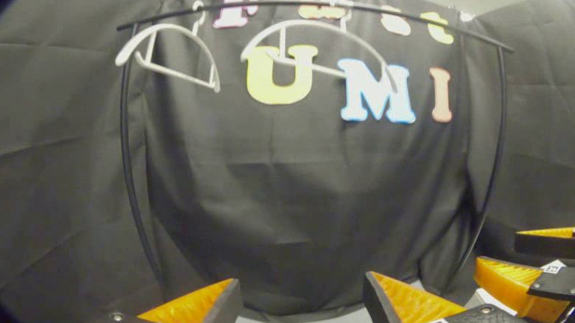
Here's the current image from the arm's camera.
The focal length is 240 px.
What's the straight distance from the spot at pixel 444,143 over to the spot at pixel 240,164?
a) 0.328 m b) 0.533 m c) 0.865 m
c
2 m — is the spot at pixel 423,58 closer than that to the camera?
a) Yes b) No
a
depth from camera for the spot at pixel 444,143
a) 0.200 m b) 0.416 m c) 0.867 m d) 0.096 m
c
How far off is the spot at pixel 371,121 from the spot at pixel 359,238?
a) 0.529 m b) 2.181 m c) 1.074 m
a
How far back from the lens is the spot at pixel 371,121?
a) 0.867 m b) 1.556 m c) 0.482 m d) 2.795 m
a
What's the as-the-crow-flies distance from the spot at pixel 412,320 to the spot at pixel 423,58?
a) 1.124 m b) 1.678 m
a
The spot at pixel 412,320 or the spot at pixel 265,97: which one is nearer the camera?
a) the spot at pixel 265,97 b) the spot at pixel 412,320
b
How far is the spot at pixel 359,238 from me, looking through this camera?
a) 1.532 m b) 0.280 m c) 0.494 m d) 0.870 m
d
